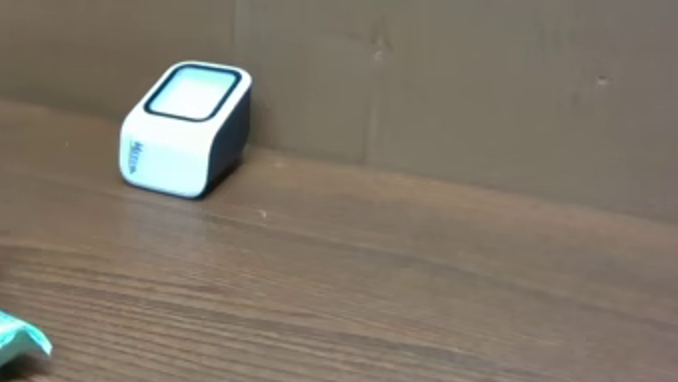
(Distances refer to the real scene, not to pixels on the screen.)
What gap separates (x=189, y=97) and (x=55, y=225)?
16.5 cm

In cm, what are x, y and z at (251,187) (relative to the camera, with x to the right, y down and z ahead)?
(-8.1, -0.4, 58.9)

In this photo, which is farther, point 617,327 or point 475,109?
point 475,109

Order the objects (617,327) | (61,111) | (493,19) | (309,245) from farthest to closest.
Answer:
(61,111) → (493,19) → (309,245) → (617,327)

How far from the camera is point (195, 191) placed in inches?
21.67

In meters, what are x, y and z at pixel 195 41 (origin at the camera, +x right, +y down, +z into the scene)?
(-0.152, -0.158, 0.665)

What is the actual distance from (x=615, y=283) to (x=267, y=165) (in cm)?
31.9

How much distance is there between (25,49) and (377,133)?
0.442 m

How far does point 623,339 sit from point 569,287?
0.192 ft

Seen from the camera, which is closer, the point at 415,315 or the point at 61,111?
the point at 415,315

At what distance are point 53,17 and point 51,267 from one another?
1.276ft

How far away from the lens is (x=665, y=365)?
0.417 meters

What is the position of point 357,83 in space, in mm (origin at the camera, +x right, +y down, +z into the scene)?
(16, -104, 629)

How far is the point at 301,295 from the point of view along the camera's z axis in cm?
44.5

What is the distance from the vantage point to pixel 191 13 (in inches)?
25.72

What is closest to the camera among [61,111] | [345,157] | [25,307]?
[25,307]

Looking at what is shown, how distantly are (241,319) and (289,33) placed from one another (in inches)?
12.56

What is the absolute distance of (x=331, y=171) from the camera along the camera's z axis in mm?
636

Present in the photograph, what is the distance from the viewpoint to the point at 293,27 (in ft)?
2.053

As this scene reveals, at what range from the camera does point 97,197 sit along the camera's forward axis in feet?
1.794

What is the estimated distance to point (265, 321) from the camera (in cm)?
41.6

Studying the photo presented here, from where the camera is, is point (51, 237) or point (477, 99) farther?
point (477, 99)

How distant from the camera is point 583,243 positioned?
0.548 meters
